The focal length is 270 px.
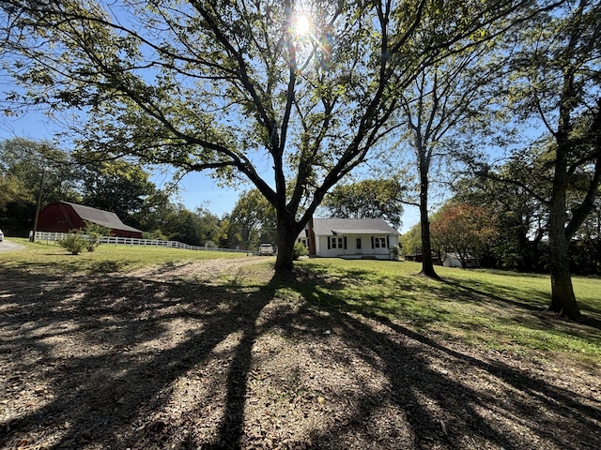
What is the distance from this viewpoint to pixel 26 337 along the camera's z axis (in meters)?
3.51

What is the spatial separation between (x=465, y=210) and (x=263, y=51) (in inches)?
1051

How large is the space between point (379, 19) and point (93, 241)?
16276 millimetres

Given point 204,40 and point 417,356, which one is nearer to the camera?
point 417,356

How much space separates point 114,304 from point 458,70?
15051 millimetres

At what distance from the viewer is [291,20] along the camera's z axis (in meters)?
7.60

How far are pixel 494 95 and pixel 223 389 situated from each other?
12569 mm

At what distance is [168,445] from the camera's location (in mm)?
2010

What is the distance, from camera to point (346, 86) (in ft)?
21.8

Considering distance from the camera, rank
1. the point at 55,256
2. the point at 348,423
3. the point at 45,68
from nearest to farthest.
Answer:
the point at 348,423, the point at 45,68, the point at 55,256

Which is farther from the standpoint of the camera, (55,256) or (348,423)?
(55,256)

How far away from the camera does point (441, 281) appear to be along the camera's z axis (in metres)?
12.4

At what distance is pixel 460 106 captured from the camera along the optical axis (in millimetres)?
12766

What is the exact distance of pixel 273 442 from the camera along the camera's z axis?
215 centimetres

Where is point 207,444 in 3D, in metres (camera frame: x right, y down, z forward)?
(-0.72, 1.70, 2.06)

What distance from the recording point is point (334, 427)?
7.73 feet

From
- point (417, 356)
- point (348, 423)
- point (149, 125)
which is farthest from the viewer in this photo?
point (149, 125)

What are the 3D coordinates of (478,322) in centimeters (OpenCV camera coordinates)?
(414, 228, 621)

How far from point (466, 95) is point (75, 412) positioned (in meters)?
15.8

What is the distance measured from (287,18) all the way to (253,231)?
184ft

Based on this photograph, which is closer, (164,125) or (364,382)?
(364,382)

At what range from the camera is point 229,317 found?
5.09 meters

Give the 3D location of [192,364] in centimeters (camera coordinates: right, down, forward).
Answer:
(-129, 168, 321)
